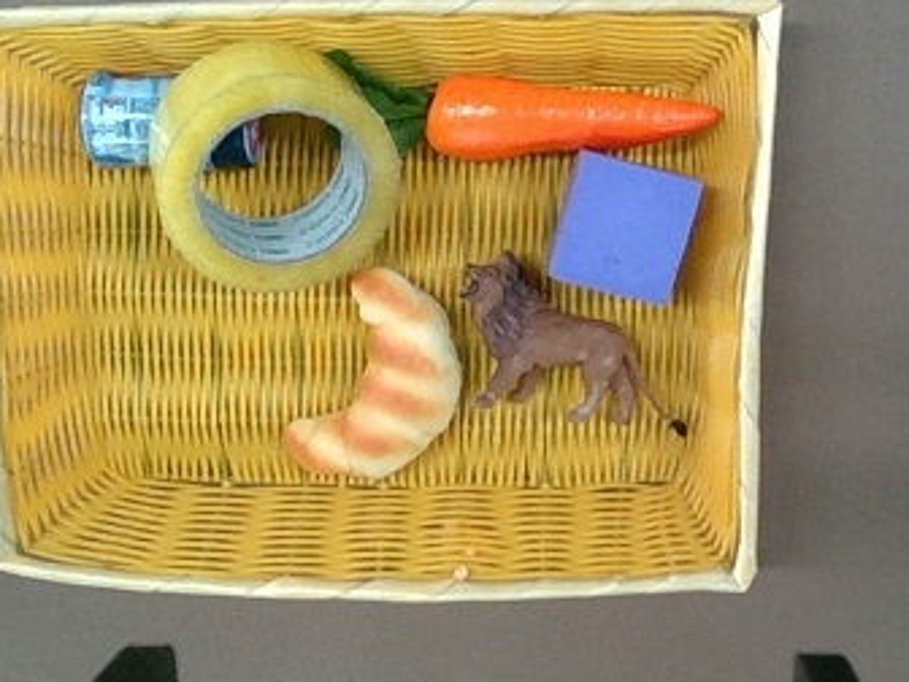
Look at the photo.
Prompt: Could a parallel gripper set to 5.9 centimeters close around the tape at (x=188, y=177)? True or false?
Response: False

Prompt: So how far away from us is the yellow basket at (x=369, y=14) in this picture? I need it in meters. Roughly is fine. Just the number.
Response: 0.49

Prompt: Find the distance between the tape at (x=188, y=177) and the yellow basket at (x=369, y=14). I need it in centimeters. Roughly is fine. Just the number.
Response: 11

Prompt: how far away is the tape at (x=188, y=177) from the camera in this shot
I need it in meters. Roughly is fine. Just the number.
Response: 0.47

